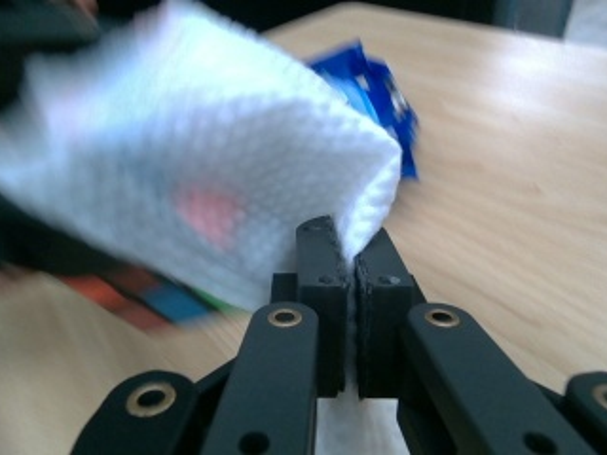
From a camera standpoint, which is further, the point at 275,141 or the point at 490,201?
the point at 490,201

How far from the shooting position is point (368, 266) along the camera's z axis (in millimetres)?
81

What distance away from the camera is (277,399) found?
5.0cm

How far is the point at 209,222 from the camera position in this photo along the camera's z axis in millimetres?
105

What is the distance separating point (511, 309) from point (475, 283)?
0.072ft

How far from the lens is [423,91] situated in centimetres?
38.3

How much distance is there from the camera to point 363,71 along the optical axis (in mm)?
364

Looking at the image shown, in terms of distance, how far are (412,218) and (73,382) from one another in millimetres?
208

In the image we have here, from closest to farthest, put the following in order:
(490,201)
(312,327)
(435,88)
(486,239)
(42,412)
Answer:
(312,327)
(42,412)
(486,239)
(490,201)
(435,88)

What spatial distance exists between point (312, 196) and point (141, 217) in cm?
4.9

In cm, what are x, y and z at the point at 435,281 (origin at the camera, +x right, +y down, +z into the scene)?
(7.1, 2.9, 22.2)

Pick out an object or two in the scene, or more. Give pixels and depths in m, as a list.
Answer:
- wipe (188, 162): 0.109 m

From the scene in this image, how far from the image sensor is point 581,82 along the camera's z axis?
0.363m

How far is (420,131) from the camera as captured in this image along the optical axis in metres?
0.334

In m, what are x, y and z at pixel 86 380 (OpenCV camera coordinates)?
(-0.108, 0.076, 0.204)

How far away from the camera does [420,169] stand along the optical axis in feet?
0.971

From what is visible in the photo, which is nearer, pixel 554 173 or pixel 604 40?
pixel 554 173

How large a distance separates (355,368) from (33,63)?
0.134 m
